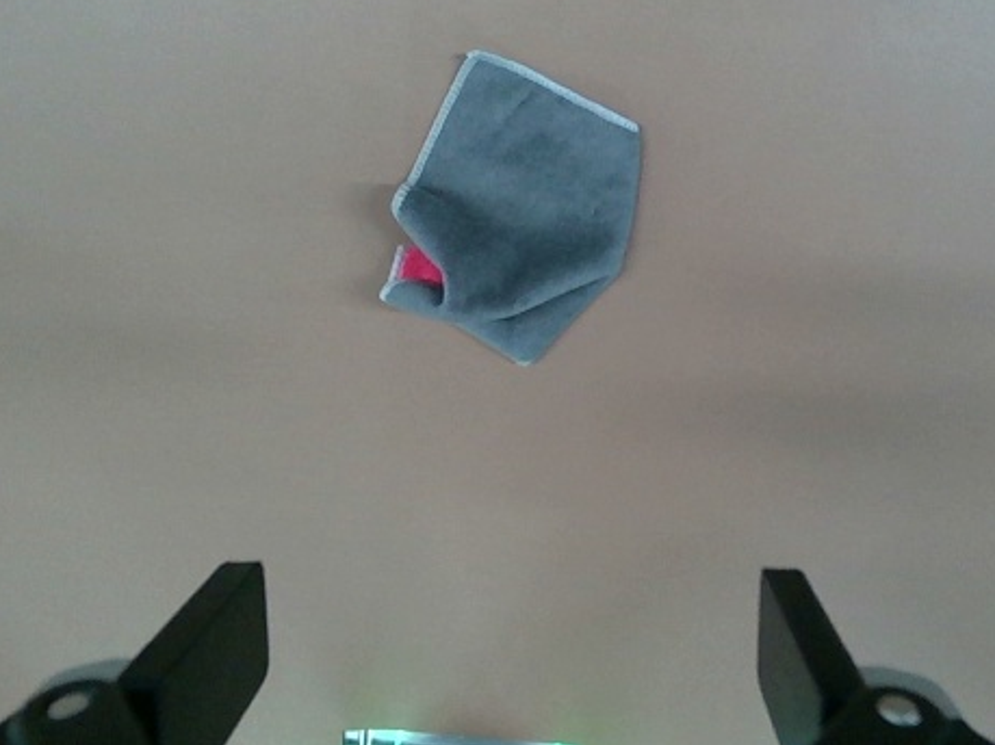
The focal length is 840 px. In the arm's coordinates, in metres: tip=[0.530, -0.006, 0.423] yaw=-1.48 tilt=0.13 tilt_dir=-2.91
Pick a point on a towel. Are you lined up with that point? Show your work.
Towel: pixel (514, 206)
Where the gripper would land: (542, 221)
Error right in the picture ≈ -0.018 m
Error up in the picture ≈ 0.010 m
Picture right, in the arm's axes = (cos(yaw), sin(yaw)) = (cos(-1.48), sin(-1.48)) = (0.091, -0.996)
Picture up, in the arm's axes = (-sin(yaw), cos(yaw)) = (0.996, 0.091)
Move = error right × picture right + error up × picture up = -0.018 × (0.091, -0.996) + 0.010 × (0.996, 0.091) = (0.008, 0.019) m
Goal = tip + move = (0.530, -0.006) + (0.008, 0.019) = (0.538, 0.013) m
Distance to move = √(0.008² + 0.019²) = 0.021 m
Lined up (within 0.02 m)? 0.021 ≥ 0.02, so no
